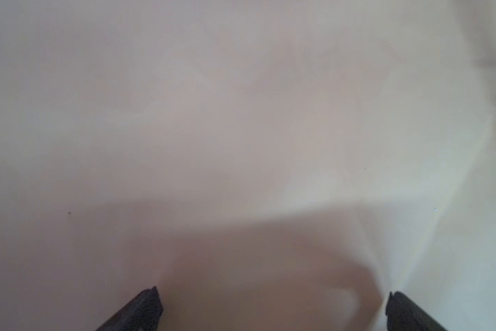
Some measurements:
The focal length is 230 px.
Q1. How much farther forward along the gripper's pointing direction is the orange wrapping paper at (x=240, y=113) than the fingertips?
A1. Along where the gripper points, the separation between its tips and the orange wrapping paper at (x=240, y=113) is 4.8 centimetres.

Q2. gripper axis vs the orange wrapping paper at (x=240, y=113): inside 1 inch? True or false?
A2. False.

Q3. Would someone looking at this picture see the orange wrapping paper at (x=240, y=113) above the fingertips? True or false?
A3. True.

